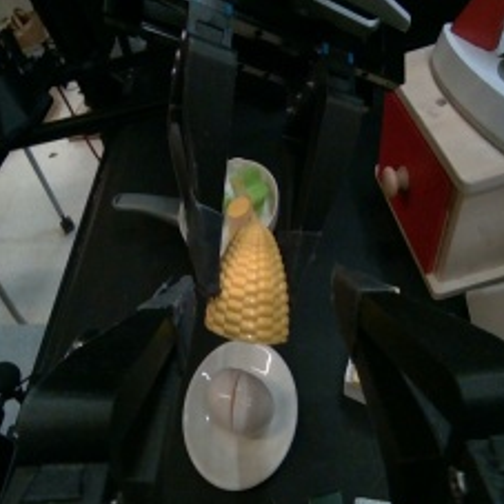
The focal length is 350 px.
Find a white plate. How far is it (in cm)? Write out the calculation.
Position in the image: (227, 460)
Edge pixels: (183, 416), (296, 416)
Span in pixels = 296 - 183 = 113 px
Real span ≈ 9.6 cm
Distance from the camera = focal length * real span / span in pixels = 350 * 9.6 / 113 = 29.7 cm
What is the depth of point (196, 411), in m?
0.298
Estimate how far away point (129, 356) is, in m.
0.088
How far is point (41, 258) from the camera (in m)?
1.533
